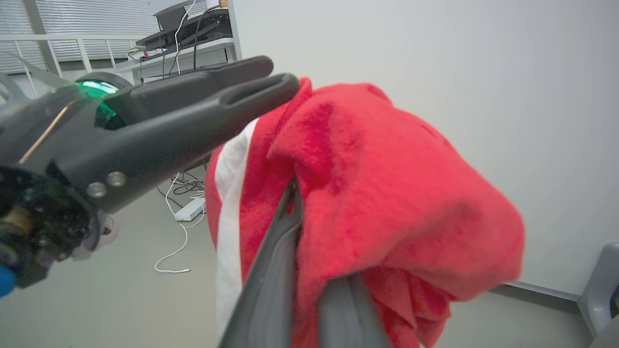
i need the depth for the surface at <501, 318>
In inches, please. 23.1
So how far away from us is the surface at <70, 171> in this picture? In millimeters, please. 75
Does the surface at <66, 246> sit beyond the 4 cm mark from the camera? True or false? true
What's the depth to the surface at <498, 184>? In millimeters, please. 537
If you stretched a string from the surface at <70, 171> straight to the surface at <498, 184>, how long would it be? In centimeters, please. 69.9
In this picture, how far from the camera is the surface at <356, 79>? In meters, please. 0.615
